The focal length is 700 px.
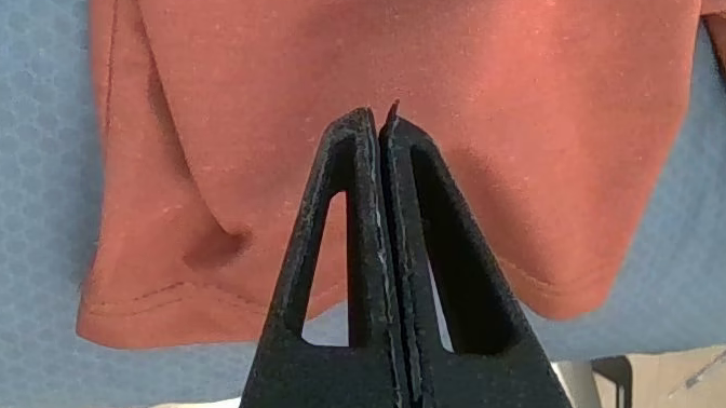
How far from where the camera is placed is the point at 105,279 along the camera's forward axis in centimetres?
21.6

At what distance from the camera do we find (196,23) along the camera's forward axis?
0.218m

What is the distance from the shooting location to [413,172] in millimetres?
127

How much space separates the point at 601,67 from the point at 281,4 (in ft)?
0.371

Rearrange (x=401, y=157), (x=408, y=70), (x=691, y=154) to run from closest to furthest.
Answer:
(x=401, y=157)
(x=408, y=70)
(x=691, y=154)

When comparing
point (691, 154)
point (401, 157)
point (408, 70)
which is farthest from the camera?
point (691, 154)

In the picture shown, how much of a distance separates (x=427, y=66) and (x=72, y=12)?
0.369 ft

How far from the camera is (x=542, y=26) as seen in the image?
0.763ft

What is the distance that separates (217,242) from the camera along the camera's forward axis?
23.5cm

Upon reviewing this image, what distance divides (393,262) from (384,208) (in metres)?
0.012

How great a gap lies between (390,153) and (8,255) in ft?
0.566

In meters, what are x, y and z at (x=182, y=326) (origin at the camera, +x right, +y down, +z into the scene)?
(-0.061, 0.041, 0.236)

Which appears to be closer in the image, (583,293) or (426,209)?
(426,209)

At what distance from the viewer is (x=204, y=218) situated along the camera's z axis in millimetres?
233

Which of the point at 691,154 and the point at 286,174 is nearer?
the point at 286,174

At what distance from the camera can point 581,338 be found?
0.353 metres

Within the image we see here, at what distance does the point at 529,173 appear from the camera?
249 mm

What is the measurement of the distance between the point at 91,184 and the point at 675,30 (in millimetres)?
207

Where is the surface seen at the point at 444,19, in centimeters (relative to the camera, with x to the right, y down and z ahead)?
(2.5, -5.7, 21.8)

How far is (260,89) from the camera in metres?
0.226

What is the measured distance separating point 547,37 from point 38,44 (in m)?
0.164

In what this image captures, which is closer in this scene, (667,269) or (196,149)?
(196,149)

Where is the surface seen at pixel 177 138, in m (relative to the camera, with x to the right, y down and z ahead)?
(-0.061, -0.022, 0.229)
